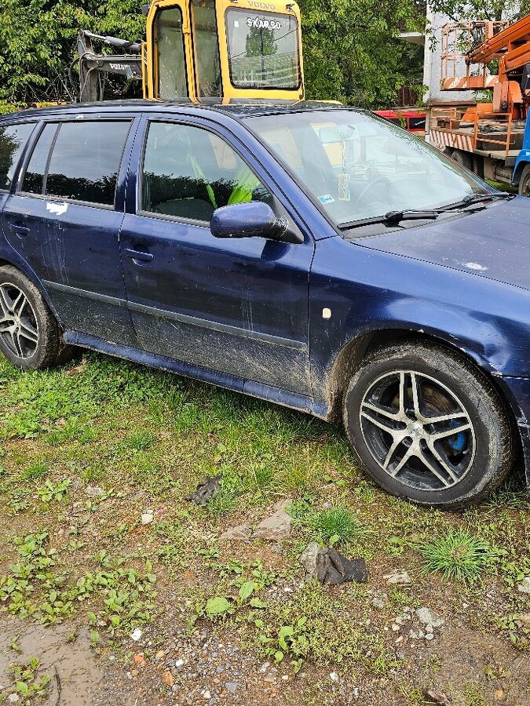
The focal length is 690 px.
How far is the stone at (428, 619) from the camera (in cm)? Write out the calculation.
Opposite edges: (421, 607), (437, 628)
Physical span ≈ 9.9 cm
Span in pixels = √((437 - 421)² + (628 - 607)²) = 26 px
Distance = focal length · physical span / span in pixels = 690 · 9.9 / 26 = 262.7 cm
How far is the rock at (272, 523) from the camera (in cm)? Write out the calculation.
Opposite edges: (278, 502), (278, 540)
Physical span ≈ 17.8 cm
Span in pixels = 540 - 502 = 38 px
Distance = focal length · physical span / span in pixels = 690 · 17.8 / 38 = 323.2 cm
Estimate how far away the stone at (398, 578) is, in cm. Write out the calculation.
Opposite edges: (385, 580), (410, 577)
Physical span ≈ 10.2 cm
Span in pixels = √((410 - 385)² + (580 - 577)²) = 25 px
Distance = focal length · physical span / span in pixels = 690 · 10.2 / 25 = 281.5 cm
